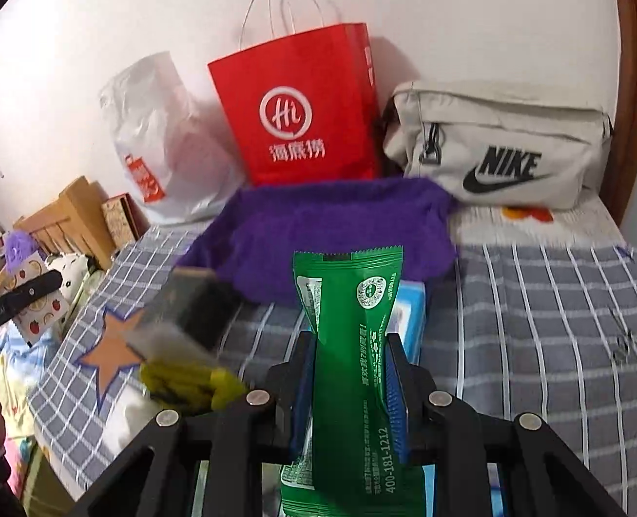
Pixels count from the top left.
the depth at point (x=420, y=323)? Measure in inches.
Approx. 9.0 inches
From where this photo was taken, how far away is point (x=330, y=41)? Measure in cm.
Approx. 32.0 centimetres
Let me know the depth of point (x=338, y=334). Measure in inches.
Approx. 4.6 inches
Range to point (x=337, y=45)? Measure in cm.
Approx. 32.1 centimetres
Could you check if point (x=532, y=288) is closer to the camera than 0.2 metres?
Nope
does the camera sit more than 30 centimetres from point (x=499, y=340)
Nope
